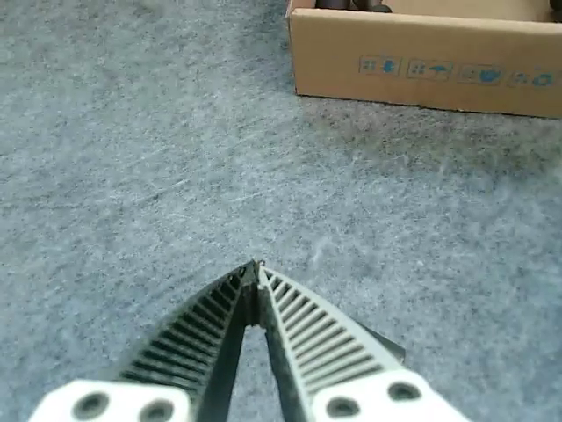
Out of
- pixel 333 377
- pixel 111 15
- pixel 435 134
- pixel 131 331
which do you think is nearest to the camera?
pixel 333 377

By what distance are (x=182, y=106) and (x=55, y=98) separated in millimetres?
84

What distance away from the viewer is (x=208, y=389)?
83 mm

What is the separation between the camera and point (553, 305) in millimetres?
156

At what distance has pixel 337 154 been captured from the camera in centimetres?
19.8

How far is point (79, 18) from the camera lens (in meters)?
0.271

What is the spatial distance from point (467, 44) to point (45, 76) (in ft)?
0.798

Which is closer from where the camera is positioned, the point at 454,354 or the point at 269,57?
the point at 454,354

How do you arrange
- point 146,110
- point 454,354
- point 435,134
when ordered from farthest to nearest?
point 146,110, point 435,134, point 454,354

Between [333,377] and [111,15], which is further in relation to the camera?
[111,15]

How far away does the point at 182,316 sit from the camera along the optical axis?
3.98 inches

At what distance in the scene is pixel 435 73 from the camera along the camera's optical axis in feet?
0.595

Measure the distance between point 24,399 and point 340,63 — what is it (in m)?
0.205

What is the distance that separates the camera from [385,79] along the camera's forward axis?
19.2 centimetres

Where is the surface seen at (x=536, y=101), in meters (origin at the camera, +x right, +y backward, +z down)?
(0.118, -0.183, -0.051)

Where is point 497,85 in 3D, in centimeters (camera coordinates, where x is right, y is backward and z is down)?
(9.8, -18.0, -5.7)

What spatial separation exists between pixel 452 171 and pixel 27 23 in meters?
0.297

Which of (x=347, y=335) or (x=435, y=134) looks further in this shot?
(x=435, y=134)

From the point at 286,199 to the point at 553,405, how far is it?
132mm

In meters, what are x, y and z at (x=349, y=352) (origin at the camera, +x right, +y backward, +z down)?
(0.016, -0.090, 0.032)

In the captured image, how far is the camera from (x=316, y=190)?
191mm

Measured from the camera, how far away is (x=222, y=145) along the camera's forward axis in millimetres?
210

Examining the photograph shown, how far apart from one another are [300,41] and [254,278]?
117 mm
